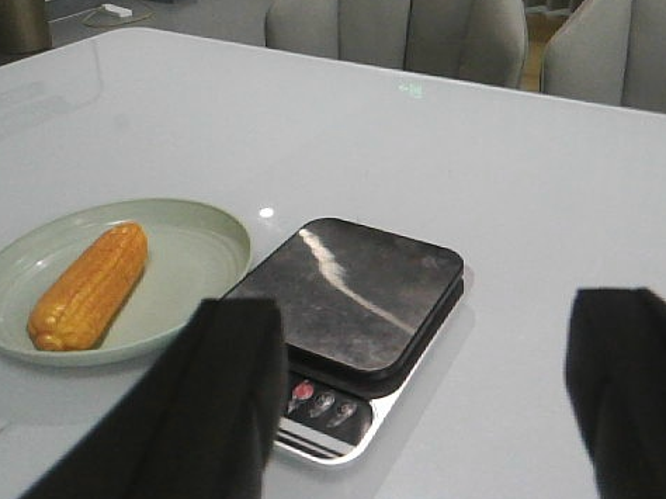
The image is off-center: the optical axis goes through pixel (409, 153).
Prompt: Output the position of the corn relative to the camera: x, y, z in inches, axes x right, y down, z forward.
Response: (-8.6, 4.2, 17.8)

